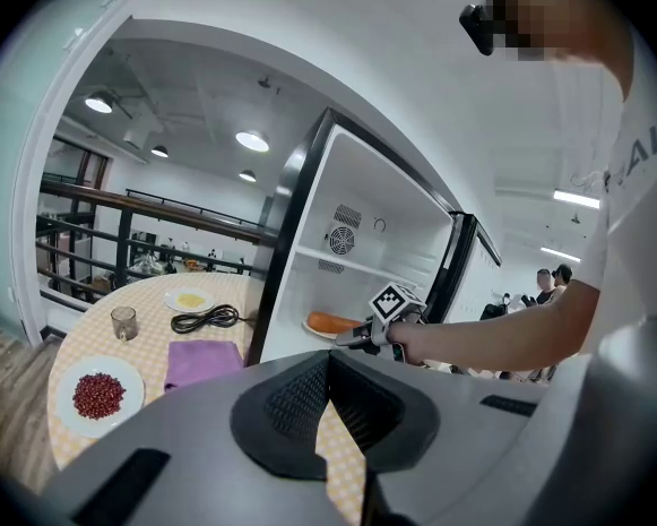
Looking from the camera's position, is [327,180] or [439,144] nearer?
[327,180]

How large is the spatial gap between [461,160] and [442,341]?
240.5 cm

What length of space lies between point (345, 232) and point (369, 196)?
0.395 ft

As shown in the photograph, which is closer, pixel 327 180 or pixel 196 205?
pixel 327 180

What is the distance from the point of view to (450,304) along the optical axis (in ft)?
1.224

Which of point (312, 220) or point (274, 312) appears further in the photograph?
point (312, 220)

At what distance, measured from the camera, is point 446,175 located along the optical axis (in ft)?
4.984

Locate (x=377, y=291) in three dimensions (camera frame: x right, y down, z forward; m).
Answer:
(0.162, 0.094, 0.552)

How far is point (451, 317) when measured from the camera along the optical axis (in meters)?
0.394

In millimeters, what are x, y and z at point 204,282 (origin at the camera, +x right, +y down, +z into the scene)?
(-479, 72, 574)

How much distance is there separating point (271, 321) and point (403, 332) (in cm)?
22.4

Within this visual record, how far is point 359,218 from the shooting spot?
0.494 metres

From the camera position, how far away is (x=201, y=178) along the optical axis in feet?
11.235

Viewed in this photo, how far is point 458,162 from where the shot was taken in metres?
1.558

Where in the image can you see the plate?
(313, 328)

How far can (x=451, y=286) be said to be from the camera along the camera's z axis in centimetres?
36.4

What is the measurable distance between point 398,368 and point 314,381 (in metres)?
0.046

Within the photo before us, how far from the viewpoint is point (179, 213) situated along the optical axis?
0.708 meters
